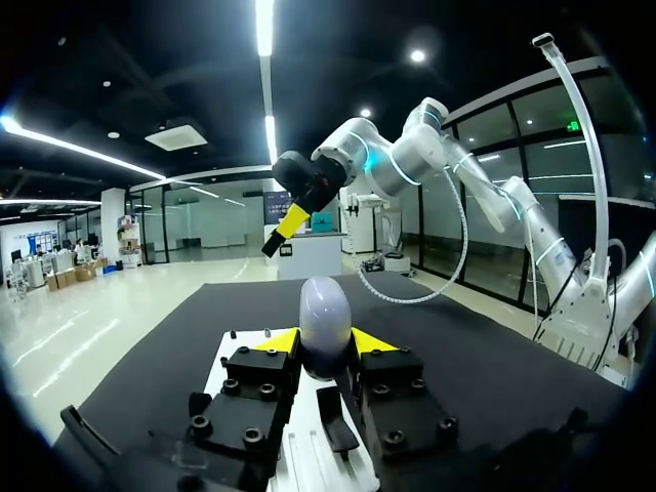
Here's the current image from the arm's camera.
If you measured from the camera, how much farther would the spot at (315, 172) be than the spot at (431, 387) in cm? roughly 13 cm
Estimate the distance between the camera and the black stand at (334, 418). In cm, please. roughly 15 cm
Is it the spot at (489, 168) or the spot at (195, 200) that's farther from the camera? the spot at (195, 200)
